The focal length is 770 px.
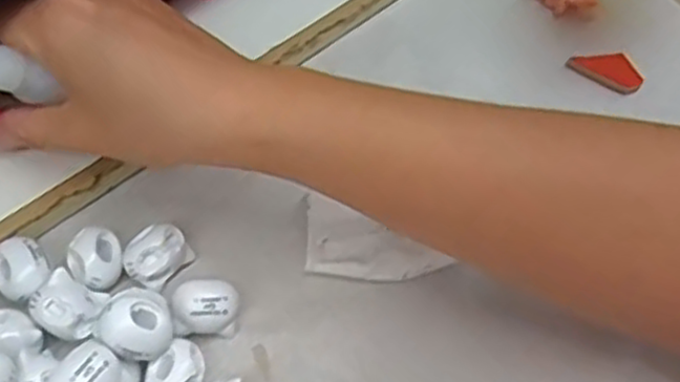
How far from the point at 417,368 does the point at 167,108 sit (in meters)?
0.14

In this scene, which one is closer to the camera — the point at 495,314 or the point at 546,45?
the point at 495,314

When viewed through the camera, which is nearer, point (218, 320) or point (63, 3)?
point (63, 3)

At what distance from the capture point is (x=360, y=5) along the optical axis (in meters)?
0.39

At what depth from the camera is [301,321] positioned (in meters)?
0.31

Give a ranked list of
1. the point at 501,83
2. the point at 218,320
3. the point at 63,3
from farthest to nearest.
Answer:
the point at 501,83 > the point at 218,320 > the point at 63,3

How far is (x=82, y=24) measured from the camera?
0.26 metres

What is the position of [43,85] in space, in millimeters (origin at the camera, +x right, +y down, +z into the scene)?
(-108, -38, 276)

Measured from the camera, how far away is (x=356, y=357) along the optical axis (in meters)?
0.30

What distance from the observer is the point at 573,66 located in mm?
402

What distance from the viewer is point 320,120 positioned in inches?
10.54

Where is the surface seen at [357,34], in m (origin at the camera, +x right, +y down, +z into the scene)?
(0.009, -0.082, 0.402)

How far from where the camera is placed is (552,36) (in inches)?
16.39

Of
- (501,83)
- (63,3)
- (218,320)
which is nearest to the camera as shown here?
(63,3)

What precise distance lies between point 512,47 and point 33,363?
11.04 inches

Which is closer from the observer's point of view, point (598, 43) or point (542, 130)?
point (542, 130)

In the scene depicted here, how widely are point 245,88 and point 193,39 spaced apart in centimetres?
2.7

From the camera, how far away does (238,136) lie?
26.5cm

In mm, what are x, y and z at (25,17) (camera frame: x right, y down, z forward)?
(-109, -60, 263)

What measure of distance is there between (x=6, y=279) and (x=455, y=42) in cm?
24.8

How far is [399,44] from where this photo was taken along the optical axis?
40.4cm

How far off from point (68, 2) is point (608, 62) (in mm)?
269
